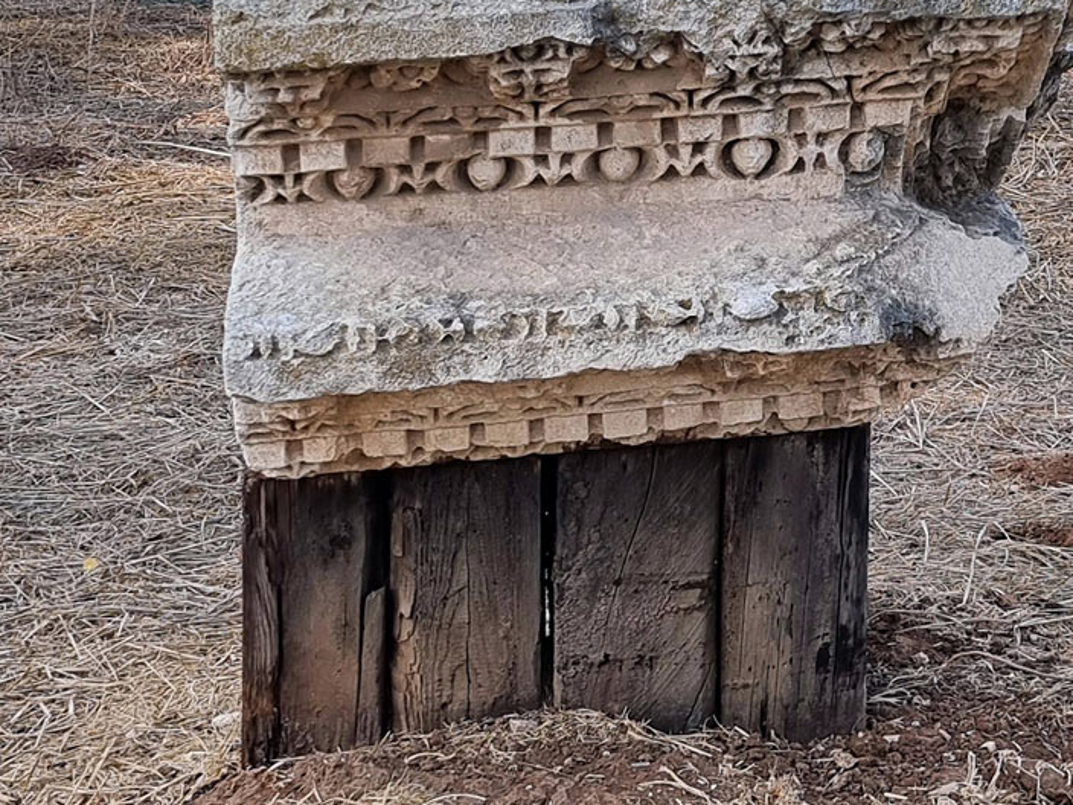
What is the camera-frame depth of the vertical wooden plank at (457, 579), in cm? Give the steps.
Opposite edges: (464, 465), (464, 721)
Physical size across the line of sight: about 34.1 cm
Apparent size = 721 - 465 = 256 px
Focal length: about 1720 px
Depth = focal length * physical size / apparent size = 1720 * 34.1 / 256 = 229.1 cm
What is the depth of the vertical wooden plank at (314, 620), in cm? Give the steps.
Opposite edges: (314, 479), (314, 753)
Physical size across the line of sight: about 36.1 cm
Apparent size = 753 - 479 = 274 px
Depth = focal length * physical size / apparent size = 1720 * 36.1 / 274 = 226.6 cm
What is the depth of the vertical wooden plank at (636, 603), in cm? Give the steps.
Opposite edges: (664, 445), (659, 728)
Physical size across the line of sight: about 38.6 cm
Apparent size = sqrt((664 - 659)^2 + (728 - 445)^2) = 283 px
Depth = focal length * physical size / apparent size = 1720 * 38.6 / 283 = 234.6 cm
